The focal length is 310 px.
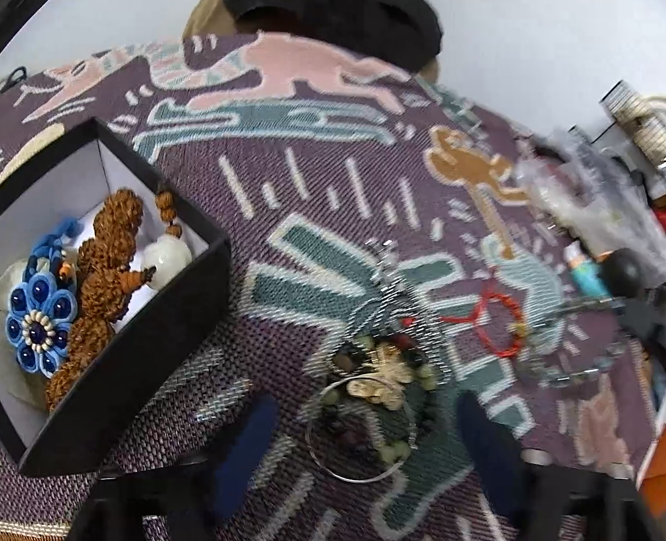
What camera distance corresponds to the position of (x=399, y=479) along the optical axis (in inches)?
4.82

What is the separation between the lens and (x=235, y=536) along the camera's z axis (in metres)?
0.09

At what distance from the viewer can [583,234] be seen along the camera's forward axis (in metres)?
0.27

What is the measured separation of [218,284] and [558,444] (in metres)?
0.25

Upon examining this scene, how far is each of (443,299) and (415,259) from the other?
33 mm

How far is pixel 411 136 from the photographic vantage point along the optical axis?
0.29m

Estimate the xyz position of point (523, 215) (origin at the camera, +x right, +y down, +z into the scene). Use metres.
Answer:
(0.212, -0.070, 0.300)

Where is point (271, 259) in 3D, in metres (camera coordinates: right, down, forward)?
(-0.033, -0.006, 0.166)

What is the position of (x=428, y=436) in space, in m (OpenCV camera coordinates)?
(0.049, 0.086, 0.139)

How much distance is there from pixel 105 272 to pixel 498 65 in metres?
1.24

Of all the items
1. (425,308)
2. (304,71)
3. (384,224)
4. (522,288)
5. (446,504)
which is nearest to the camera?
(446,504)

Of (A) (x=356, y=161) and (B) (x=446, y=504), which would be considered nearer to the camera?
(B) (x=446, y=504)

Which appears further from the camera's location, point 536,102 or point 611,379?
point 536,102

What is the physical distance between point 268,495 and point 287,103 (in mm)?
294

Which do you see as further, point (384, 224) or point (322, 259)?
point (384, 224)

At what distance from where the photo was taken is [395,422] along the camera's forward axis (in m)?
0.14

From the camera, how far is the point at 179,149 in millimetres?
190

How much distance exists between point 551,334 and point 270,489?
0.25m

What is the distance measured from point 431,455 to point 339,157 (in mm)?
214

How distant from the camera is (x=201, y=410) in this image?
116 millimetres

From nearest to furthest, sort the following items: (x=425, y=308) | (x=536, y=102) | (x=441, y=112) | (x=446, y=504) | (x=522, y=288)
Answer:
(x=446, y=504) < (x=425, y=308) < (x=522, y=288) < (x=441, y=112) < (x=536, y=102)

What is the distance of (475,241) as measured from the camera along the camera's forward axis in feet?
0.78

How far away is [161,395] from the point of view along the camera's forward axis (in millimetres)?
113
